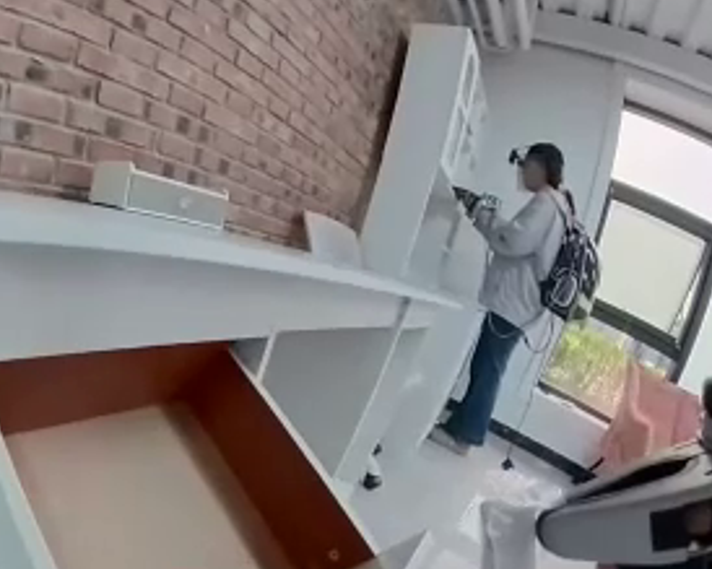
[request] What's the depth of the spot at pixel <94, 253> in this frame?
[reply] 20.0 centimeters
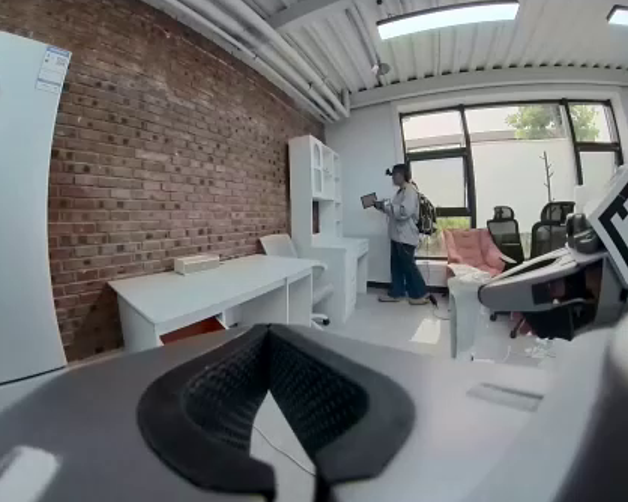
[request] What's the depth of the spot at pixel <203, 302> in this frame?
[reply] 80.5 centimeters
